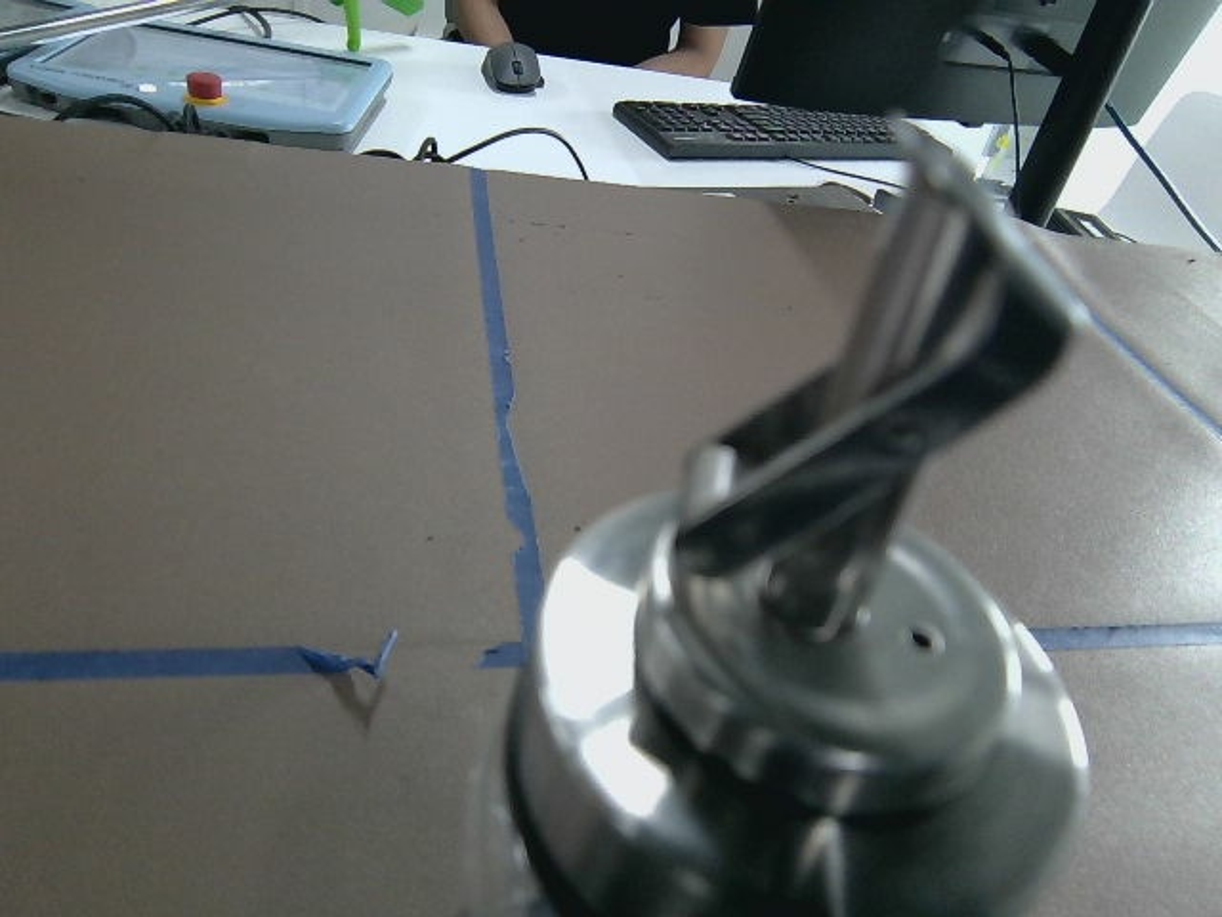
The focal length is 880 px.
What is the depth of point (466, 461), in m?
0.352
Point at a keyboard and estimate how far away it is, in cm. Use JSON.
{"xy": [680, 128], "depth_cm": 100.0}
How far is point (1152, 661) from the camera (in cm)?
33.6
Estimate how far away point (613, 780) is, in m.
0.122
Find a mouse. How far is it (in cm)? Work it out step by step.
Position in the image: (510, 65)
Opposite edges: (482, 67), (537, 67)
Span in pixels = 537 - 482 = 55 px
Actual span ~ 6.8 cm
Depth = focal length * actual span / span in pixels = 880 * 6.8 / 55 = 108.8 cm
